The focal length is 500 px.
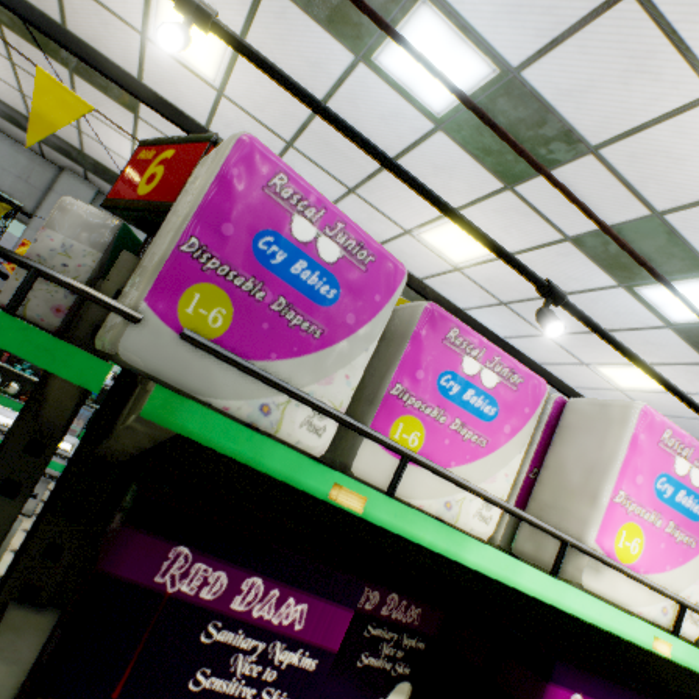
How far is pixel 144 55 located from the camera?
213 inches

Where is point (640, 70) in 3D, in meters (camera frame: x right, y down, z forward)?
(1.83, -1.76, 3.30)

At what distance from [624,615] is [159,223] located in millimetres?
1415

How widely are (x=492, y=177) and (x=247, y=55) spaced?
10.5 feet

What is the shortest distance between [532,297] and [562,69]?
339 centimetres

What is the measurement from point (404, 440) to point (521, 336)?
23.1 ft

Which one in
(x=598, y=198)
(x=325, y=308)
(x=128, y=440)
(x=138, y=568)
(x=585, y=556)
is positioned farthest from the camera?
(x=598, y=198)

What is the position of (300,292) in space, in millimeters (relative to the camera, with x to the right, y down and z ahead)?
(-101, -113, 1008)

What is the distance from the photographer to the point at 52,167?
33.1ft

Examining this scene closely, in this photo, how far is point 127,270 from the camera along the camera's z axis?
1222 millimetres

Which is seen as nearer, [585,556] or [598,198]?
[585,556]

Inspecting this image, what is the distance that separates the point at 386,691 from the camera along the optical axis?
1.31m

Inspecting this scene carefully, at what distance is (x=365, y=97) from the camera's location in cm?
455

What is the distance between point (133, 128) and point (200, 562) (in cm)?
774

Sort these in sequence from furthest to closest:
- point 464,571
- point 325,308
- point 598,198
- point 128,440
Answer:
1. point 598,198
2. point 464,571
3. point 325,308
4. point 128,440

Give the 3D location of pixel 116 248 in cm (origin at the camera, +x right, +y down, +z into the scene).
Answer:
(-64, -27, 135)

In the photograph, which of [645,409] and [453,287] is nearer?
[645,409]

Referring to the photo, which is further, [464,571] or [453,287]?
[453,287]

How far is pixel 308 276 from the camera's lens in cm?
102

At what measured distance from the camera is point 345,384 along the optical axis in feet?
3.55

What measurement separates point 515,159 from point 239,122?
317 cm

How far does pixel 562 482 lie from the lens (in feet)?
4.42

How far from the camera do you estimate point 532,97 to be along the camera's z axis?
3821 millimetres
